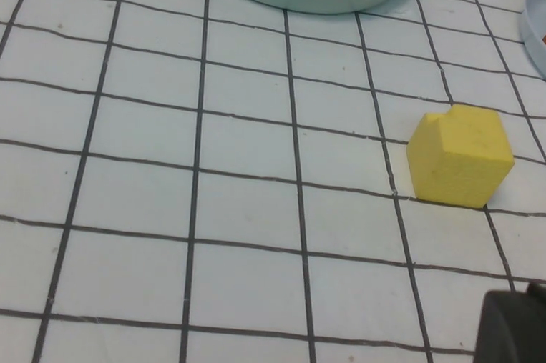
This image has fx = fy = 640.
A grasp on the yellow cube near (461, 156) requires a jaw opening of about 2.1 inches.
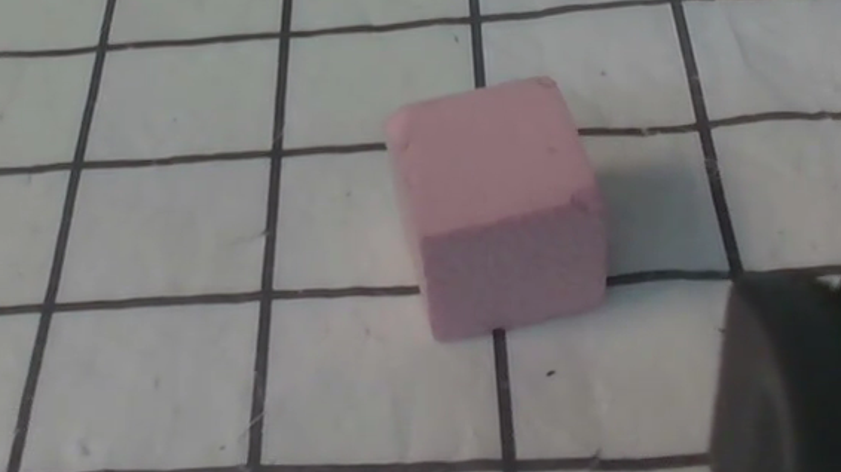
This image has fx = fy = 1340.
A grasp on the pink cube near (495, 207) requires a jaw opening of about 1.4 inches.
